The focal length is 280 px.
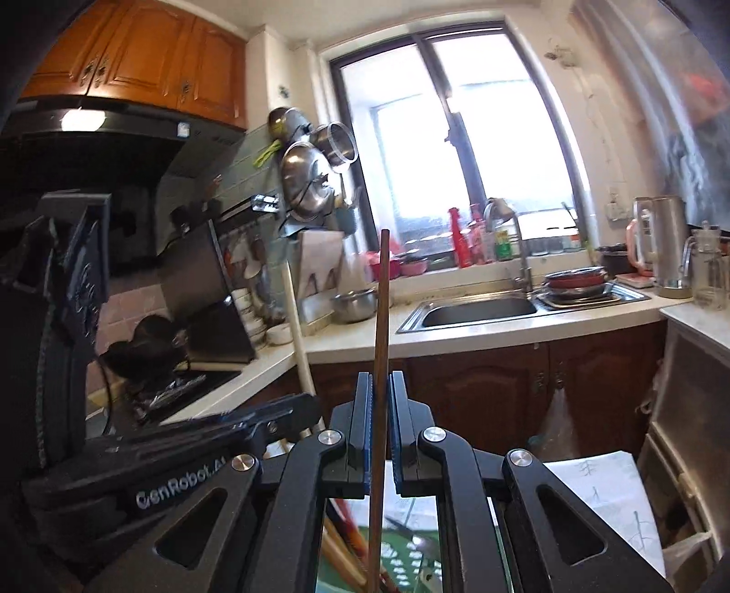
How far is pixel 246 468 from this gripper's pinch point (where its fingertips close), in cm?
7.4

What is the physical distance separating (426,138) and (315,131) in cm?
52.2

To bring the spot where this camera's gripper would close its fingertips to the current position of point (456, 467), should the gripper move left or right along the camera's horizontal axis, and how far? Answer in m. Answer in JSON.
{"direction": "right", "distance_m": 0.020}

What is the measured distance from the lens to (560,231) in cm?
98.1

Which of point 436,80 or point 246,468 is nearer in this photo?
point 246,468

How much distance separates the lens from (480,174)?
1.068 m

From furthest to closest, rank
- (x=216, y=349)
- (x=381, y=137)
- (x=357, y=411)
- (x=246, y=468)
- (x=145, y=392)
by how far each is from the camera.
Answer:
(x=381, y=137) > (x=216, y=349) > (x=145, y=392) > (x=357, y=411) > (x=246, y=468)

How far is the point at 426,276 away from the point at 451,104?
0.830 meters

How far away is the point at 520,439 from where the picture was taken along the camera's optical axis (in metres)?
0.588

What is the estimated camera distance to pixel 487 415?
60.7 cm

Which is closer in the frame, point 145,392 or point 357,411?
point 357,411

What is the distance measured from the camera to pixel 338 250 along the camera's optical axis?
1087mm

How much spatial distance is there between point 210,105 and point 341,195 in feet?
2.398

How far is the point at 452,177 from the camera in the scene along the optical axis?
44.76 inches

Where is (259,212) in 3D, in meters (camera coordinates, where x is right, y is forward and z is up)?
(-0.394, 0.845, 0.340)

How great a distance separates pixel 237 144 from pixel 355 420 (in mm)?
1325

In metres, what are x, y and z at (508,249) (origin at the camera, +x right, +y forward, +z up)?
(0.521, 1.008, 0.254)

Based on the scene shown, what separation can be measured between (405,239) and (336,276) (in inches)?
15.77

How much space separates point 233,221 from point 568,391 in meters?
1.111

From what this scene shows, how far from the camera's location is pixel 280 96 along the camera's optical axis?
0.948 metres

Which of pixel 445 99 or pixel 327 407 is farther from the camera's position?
pixel 445 99

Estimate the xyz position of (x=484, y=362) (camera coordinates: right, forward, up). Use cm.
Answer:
(25.2, 61.7, -11.6)

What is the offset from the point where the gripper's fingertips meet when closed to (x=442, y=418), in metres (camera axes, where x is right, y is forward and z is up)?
(0.162, 0.521, -0.223)

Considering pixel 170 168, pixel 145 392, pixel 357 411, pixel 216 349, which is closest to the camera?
pixel 357 411

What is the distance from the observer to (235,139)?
962 mm

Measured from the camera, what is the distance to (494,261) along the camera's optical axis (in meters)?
1.050

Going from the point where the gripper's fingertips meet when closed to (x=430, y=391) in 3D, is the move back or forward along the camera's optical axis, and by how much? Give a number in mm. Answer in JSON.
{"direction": "forward", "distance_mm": 518}
